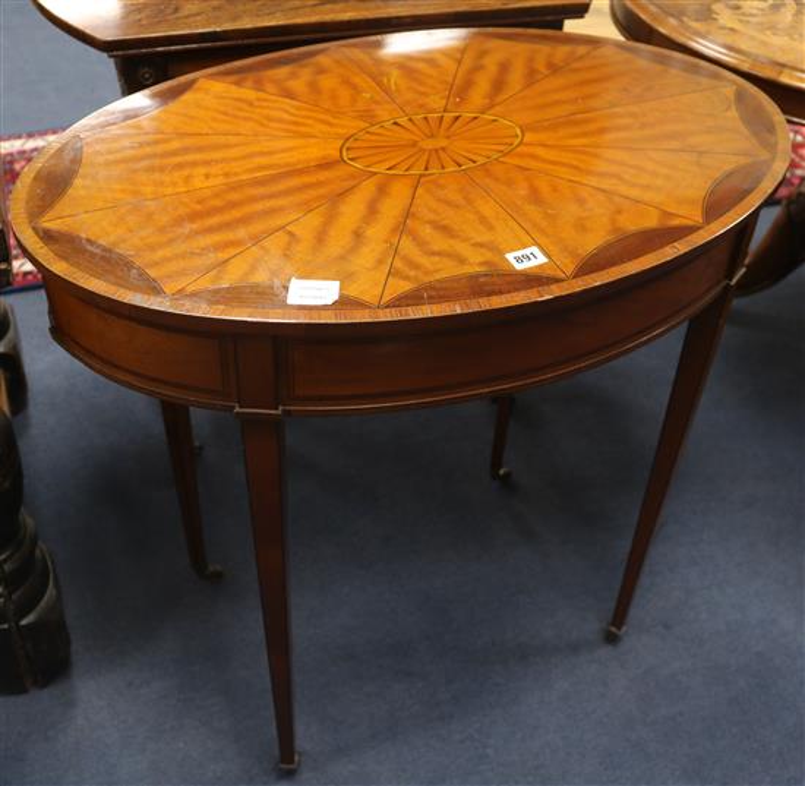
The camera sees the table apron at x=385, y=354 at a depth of 1.49 metres.
